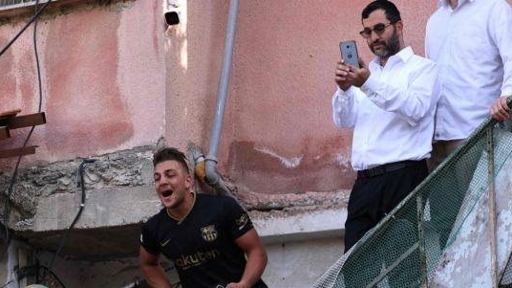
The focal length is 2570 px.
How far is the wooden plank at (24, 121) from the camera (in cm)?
1820.3
